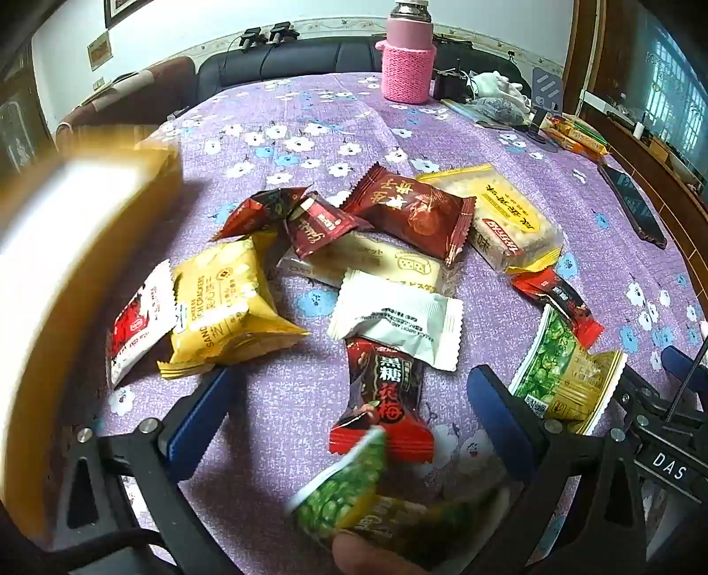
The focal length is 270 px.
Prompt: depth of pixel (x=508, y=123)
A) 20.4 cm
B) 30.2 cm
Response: B

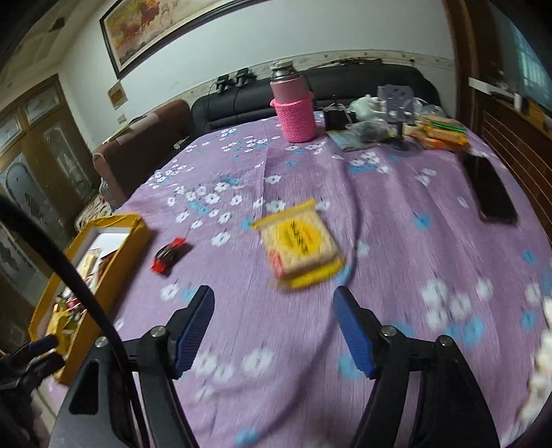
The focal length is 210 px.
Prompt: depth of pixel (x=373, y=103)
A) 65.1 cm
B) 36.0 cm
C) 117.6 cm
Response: B

